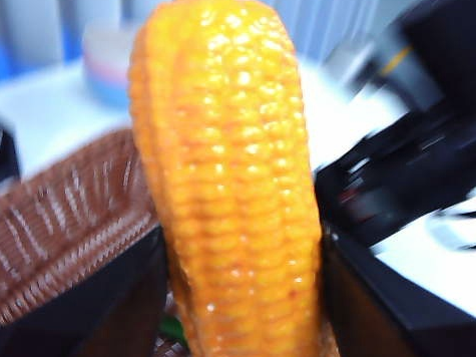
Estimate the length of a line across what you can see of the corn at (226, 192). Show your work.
Real size ≈ 4.3 cm
Endpoints: (154, 203), (313, 179)
Size in the image = √((313 - 154)² + (203 - 179)²) = 161 px
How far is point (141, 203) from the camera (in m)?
0.470
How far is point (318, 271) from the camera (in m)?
0.125
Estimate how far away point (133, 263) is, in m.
0.110
